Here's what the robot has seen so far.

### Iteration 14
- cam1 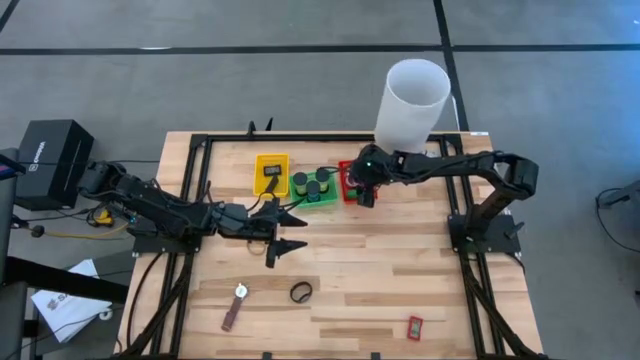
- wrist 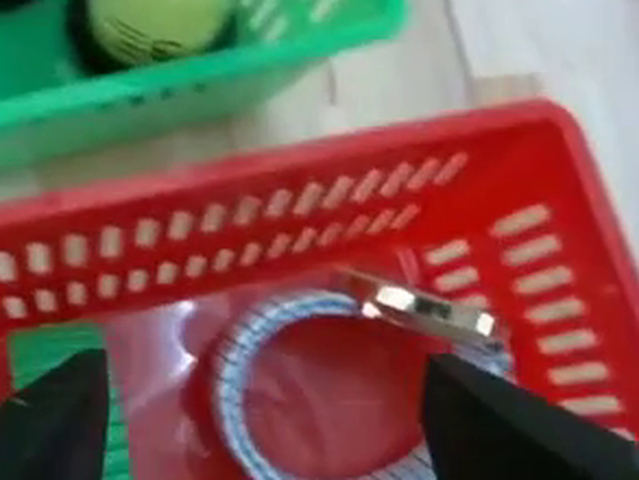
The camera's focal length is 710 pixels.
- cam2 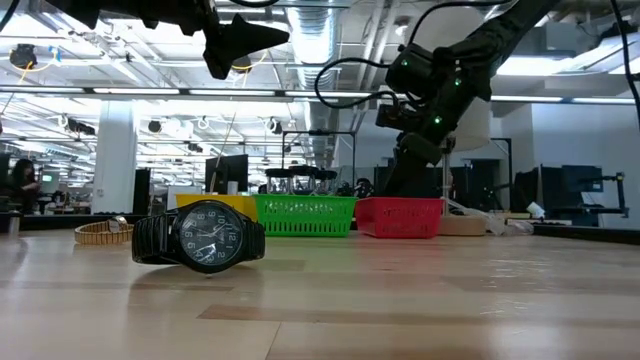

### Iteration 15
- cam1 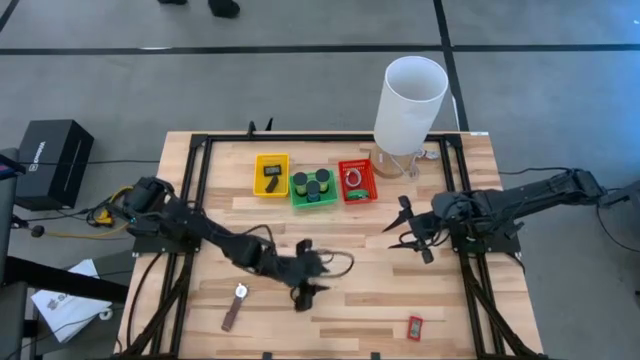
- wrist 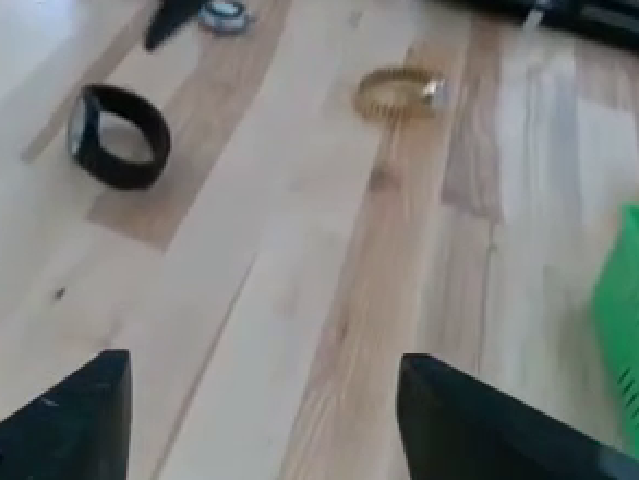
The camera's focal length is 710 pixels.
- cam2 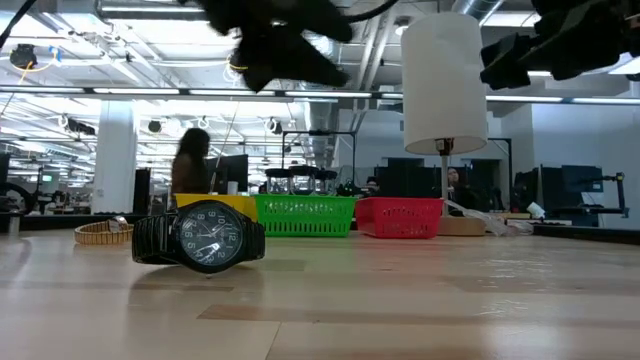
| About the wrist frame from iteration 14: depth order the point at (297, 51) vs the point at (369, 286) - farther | point at (369, 286) |
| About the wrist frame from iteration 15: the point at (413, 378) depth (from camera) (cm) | 10.3 |
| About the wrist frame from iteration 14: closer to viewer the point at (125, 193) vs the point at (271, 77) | point at (125, 193) |
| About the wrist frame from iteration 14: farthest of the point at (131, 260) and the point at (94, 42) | point at (94, 42) |
